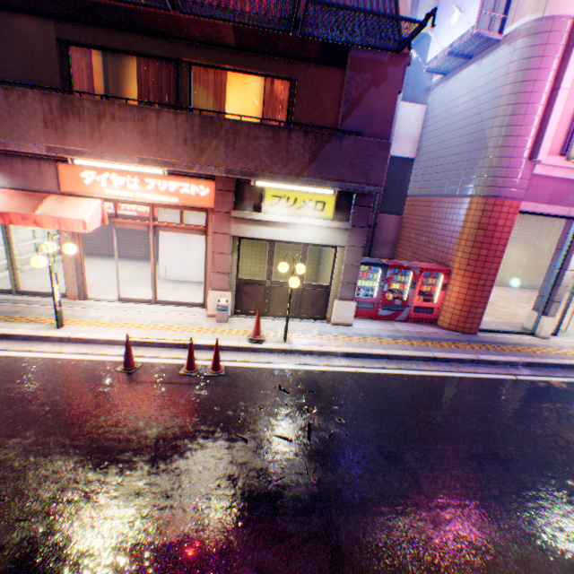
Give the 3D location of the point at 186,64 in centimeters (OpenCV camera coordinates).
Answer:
(-262, -579, 746)

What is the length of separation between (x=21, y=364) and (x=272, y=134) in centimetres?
757

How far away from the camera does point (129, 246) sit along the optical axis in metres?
14.3

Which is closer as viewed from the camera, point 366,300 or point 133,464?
point 133,464

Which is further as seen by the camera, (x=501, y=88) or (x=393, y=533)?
(x=501, y=88)

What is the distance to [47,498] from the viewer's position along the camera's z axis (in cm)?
370

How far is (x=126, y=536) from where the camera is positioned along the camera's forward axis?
3.39 meters

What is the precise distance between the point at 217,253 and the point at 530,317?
1156 centimetres

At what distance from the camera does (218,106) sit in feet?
26.3

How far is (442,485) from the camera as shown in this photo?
450 cm

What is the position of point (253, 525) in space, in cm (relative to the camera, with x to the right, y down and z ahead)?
(-43, 304, 366)

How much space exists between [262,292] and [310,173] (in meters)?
3.88

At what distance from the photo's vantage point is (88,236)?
1402cm

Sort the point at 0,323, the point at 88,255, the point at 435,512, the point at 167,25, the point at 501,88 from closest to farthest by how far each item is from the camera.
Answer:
the point at 435,512
the point at 167,25
the point at 0,323
the point at 501,88
the point at 88,255

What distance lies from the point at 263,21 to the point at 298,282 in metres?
5.80

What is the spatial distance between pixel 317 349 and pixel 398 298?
4132 mm

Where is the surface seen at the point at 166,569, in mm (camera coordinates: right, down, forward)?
(-1321, 3098, 3143)

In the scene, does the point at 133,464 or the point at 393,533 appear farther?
the point at 133,464

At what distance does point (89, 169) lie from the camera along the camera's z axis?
7.61 meters

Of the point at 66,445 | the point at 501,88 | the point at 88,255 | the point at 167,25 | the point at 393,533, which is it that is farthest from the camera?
the point at 88,255

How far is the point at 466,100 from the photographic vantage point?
9789 mm

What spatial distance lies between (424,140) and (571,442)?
11.4 meters

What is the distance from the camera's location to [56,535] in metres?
3.33
